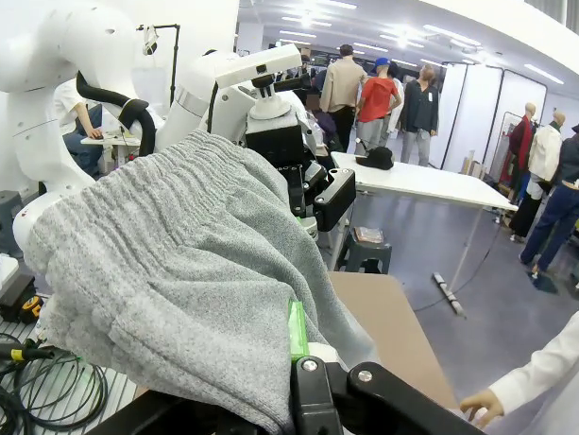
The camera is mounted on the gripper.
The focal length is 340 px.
Question: Measure how far the spot at (562, 195) and the spot at (408, 349) are from each other. In m, please. Number only.
Answer: 2.74

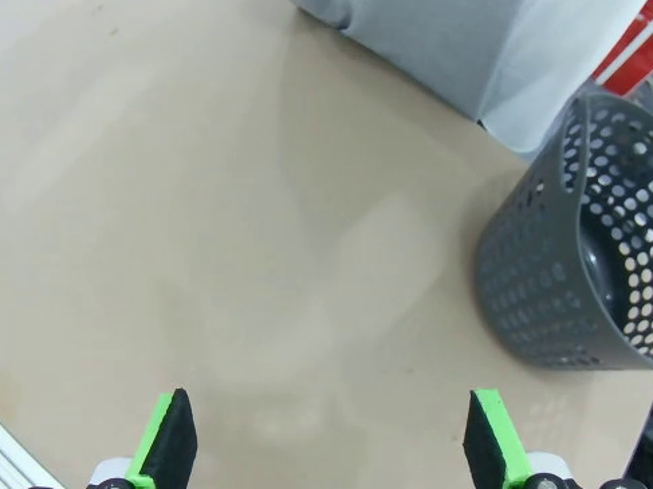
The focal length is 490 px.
Question: Measure how far the spot at (365, 296) and the spot at (287, 182) are from each other. In m, please. Number only.
Answer: 0.14

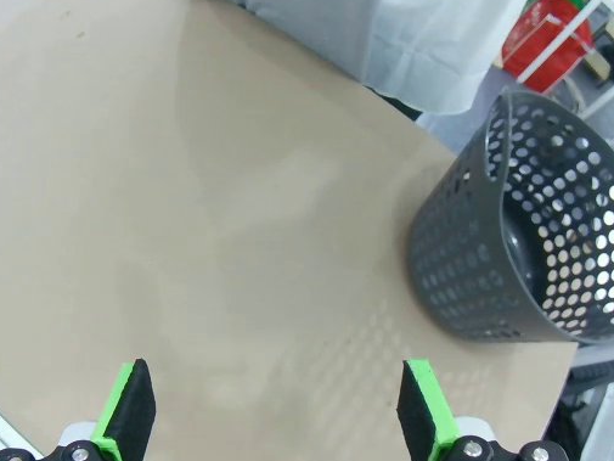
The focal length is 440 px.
Question: Measure how far the spot at (285, 196) and the spot at (118, 140) are from each other. In m, please. Number only.
Answer: 0.21

